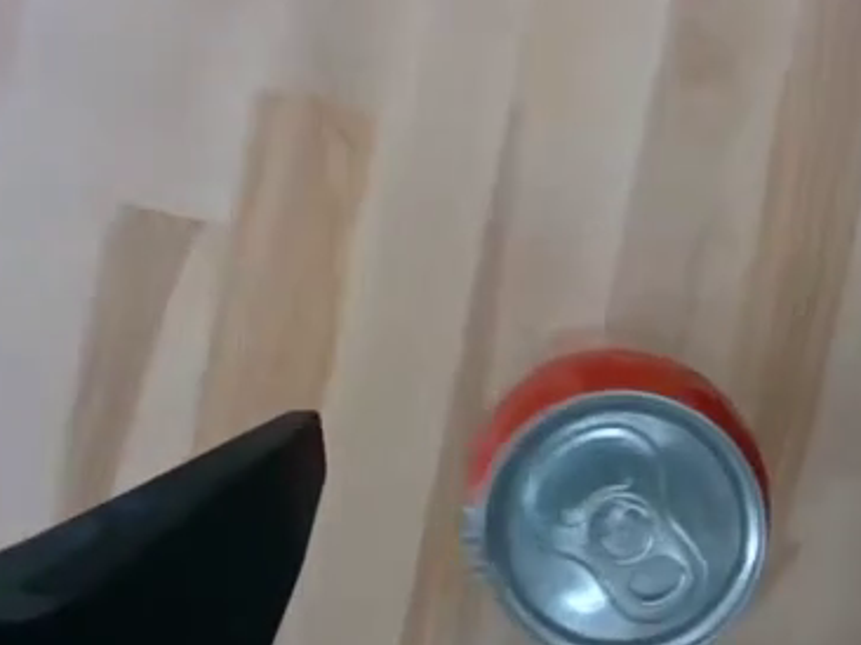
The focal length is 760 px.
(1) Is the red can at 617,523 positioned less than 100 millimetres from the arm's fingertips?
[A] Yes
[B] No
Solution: A
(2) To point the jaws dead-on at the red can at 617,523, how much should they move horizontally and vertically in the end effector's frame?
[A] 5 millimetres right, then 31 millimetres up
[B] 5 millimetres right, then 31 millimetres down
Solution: B
